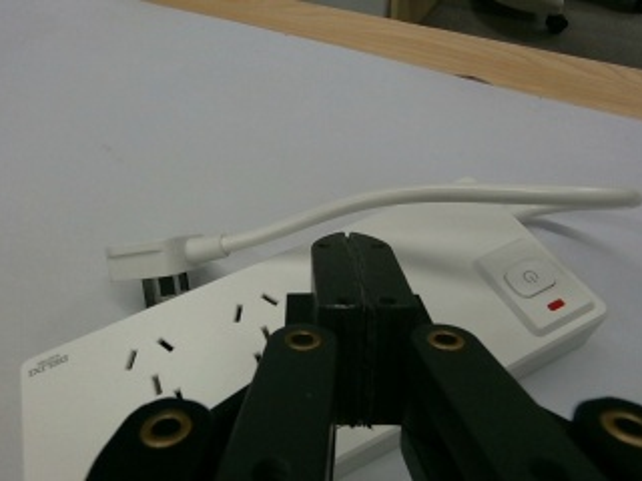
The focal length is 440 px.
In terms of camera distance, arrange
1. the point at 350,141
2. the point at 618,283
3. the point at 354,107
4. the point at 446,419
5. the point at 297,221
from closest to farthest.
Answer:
1. the point at 446,419
2. the point at 297,221
3. the point at 618,283
4. the point at 350,141
5. the point at 354,107

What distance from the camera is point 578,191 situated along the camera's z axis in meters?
0.148

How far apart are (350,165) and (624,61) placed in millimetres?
1501

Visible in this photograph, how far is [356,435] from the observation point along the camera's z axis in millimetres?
139

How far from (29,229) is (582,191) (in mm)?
269

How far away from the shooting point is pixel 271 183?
0.252 metres

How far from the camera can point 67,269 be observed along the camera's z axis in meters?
0.222

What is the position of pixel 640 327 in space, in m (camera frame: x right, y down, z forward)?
(0.134, 0.037, 0.186)

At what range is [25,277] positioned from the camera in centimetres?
22.0

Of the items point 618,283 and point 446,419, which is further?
point 618,283

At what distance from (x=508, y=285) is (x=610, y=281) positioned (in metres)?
0.065

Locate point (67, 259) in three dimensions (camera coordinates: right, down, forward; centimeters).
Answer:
(-13.4, 1.0, 22.6)

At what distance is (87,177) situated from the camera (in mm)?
265

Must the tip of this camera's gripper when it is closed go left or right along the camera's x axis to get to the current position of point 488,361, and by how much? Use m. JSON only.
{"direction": "right", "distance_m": 0.020}

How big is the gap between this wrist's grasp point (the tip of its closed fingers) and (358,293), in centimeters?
3.0

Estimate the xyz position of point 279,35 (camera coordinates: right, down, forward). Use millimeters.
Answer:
(-34, -169, 356)

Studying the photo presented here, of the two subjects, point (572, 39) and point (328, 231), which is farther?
point (572, 39)

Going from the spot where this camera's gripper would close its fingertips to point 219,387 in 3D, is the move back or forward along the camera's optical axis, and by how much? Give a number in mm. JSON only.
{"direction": "forward", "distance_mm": 42}

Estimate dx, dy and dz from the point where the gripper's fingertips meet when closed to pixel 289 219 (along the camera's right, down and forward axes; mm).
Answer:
(-18, -15, 65)

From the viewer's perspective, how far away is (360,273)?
91 mm

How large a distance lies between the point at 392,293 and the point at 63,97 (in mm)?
340

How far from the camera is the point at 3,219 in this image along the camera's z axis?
0.247 metres

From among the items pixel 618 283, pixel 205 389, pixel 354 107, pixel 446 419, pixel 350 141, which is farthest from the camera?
pixel 354 107

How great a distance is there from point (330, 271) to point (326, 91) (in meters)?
0.240

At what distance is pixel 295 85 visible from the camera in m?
0.311

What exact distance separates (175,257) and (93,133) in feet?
0.549

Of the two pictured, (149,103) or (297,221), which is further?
(149,103)
